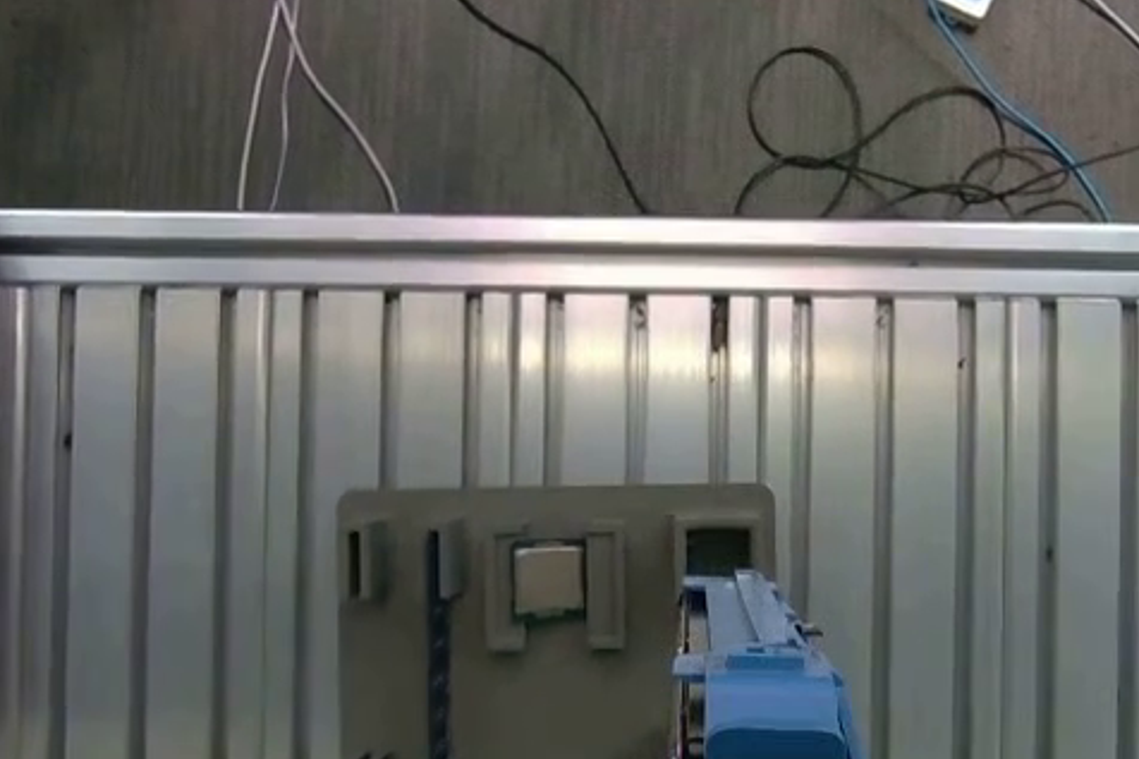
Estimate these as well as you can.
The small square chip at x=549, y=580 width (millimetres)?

about 32 millimetres

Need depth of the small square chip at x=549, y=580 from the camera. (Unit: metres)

about 0.441 metres

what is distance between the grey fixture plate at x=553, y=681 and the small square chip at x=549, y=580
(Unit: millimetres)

about 49 millimetres

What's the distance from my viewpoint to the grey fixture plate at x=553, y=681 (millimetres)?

about 449 millimetres

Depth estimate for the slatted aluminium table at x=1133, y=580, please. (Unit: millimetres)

about 461 millimetres

